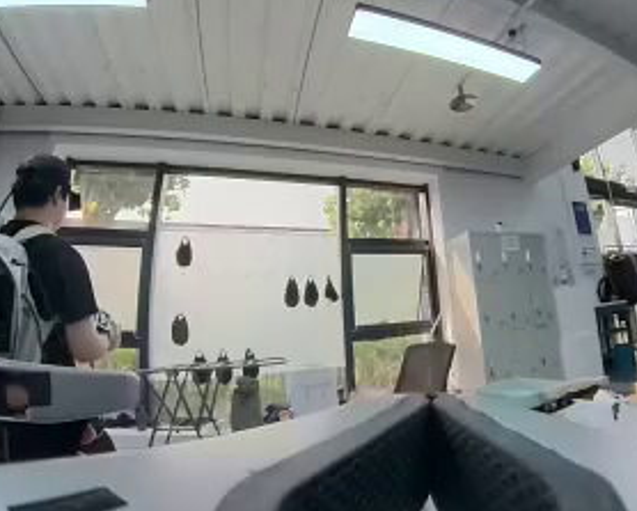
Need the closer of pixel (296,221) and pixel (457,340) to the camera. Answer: pixel (457,340)
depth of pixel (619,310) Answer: 10.1 ft
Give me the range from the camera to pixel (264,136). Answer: 10.1 ft
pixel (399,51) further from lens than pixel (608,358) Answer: no
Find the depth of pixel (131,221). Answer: 10.7 ft
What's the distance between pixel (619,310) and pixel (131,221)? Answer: 17.5 ft
